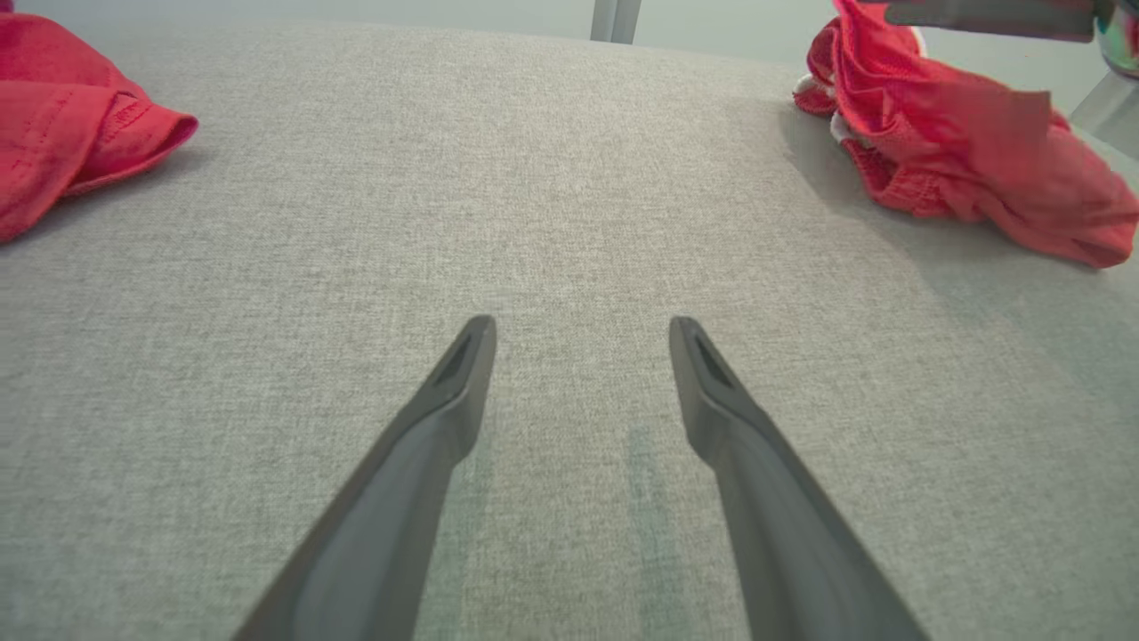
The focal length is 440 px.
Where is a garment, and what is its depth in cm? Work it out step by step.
Pixel: (942, 133)
Edges: (933, 216), (1004, 86)
Apparent size = √((1004 − 933)² + (216 − 86)²) = 148 px
True size ≈ 6.2 cm
Depth = focal length × true size / apparent size = 440 × 6.2 / 148 = 18.4 cm
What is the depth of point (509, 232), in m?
0.17
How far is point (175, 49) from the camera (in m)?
0.23
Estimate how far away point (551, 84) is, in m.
0.26
